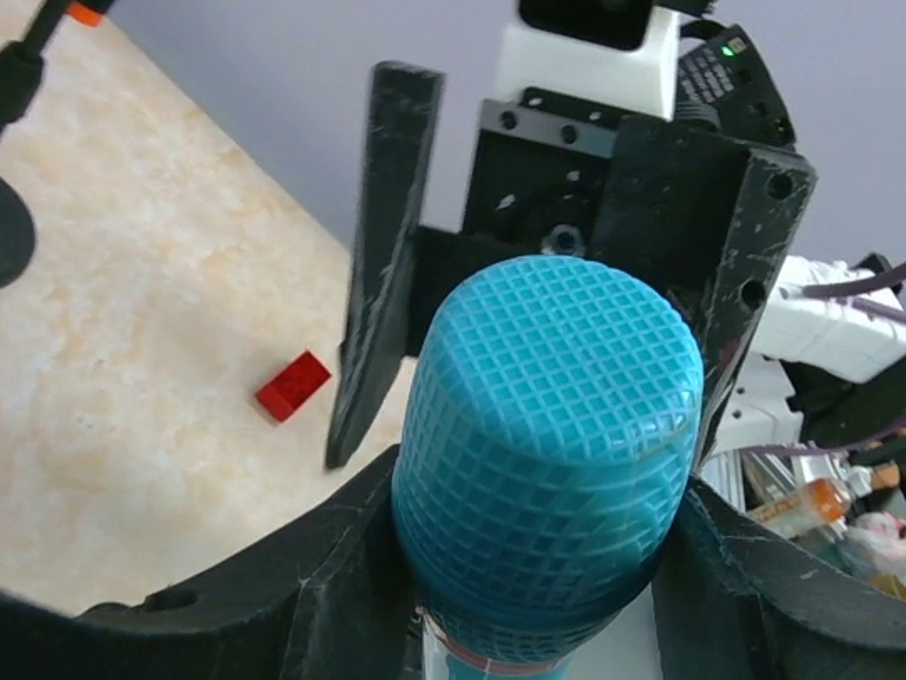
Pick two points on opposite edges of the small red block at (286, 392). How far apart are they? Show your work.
Physical size ~ 6.2 cm
Edge pixels: (266, 410), (321, 363)
Size in the image = sqrt((321 - 266)**2 + (410 - 363)**2) = 72 px
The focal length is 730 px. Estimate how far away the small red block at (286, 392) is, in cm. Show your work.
Depth = focal length * physical size / size in the image = 730 * 6.2 / 72 = 62.9 cm
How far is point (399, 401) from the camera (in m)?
0.718
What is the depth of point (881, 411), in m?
0.512
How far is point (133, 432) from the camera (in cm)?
48.9
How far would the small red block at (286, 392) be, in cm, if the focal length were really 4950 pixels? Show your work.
Depth = focal length * physical size / size in the image = 4950 * 6.2 / 72 = 426.2 cm
